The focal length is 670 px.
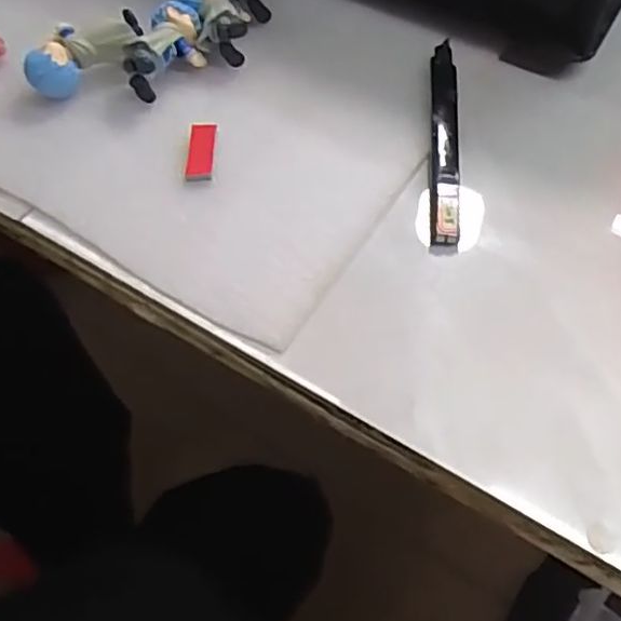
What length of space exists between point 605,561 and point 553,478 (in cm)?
3.2

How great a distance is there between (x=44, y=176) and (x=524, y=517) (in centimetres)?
27.2

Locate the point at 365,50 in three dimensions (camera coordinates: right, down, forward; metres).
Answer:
(0.033, -0.158, 0.386)

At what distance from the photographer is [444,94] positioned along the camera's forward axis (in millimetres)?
353

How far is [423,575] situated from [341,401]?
2.039 ft

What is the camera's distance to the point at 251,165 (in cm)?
34.7

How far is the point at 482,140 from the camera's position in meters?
0.35

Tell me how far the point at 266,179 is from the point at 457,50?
0.482ft

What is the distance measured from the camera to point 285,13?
0.40 metres

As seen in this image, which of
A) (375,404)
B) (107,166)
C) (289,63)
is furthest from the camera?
(289,63)

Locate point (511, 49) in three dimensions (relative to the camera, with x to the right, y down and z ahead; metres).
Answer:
(0.123, -0.161, 0.378)

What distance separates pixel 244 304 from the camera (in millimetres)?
310

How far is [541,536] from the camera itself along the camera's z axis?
26.6cm

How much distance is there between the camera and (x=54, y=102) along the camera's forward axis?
0.38 metres

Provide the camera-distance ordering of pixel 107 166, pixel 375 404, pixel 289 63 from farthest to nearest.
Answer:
pixel 289 63, pixel 107 166, pixel 375 404

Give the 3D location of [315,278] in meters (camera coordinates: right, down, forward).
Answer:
(0.004, -0.017, 0.312)

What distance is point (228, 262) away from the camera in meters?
0.32

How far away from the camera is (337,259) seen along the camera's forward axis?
0.32 metres

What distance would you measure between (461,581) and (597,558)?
2.008 feet

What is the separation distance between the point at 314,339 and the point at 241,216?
7.5 cm

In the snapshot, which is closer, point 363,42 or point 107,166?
point 107,166

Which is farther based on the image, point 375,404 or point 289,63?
point 289,63
